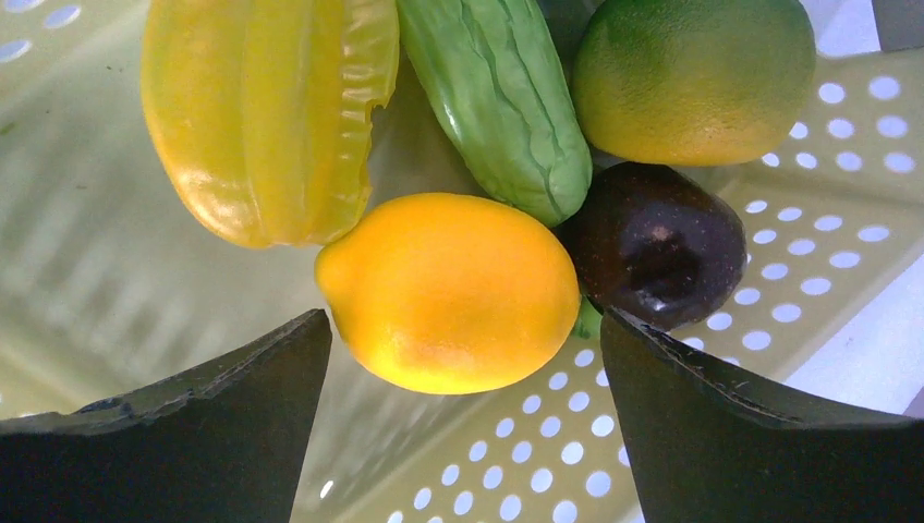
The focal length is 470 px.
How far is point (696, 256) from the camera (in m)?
0.156
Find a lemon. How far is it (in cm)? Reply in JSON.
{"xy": [447, 278], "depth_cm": 12.9}
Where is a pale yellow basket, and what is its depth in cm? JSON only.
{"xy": [133, 296], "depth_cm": 15.7}
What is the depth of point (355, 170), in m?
0.126
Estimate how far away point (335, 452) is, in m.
0.196
